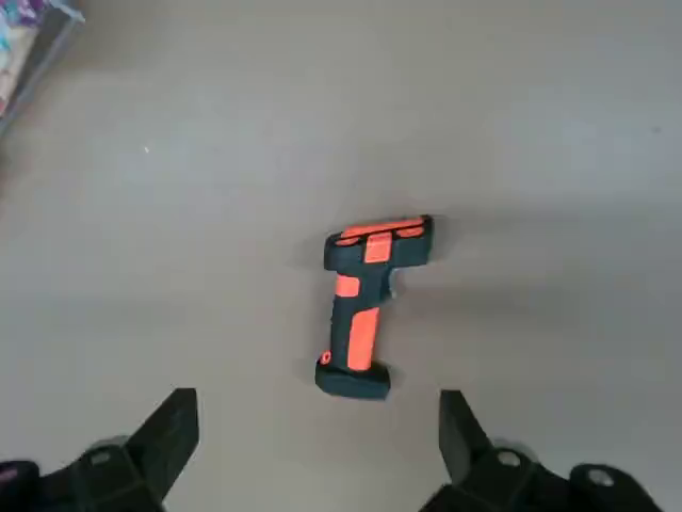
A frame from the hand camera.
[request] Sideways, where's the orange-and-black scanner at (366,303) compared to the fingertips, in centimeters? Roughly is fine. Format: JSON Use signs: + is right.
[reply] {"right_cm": 3}
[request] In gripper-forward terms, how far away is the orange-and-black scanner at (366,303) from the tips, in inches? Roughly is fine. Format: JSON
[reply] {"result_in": 9}
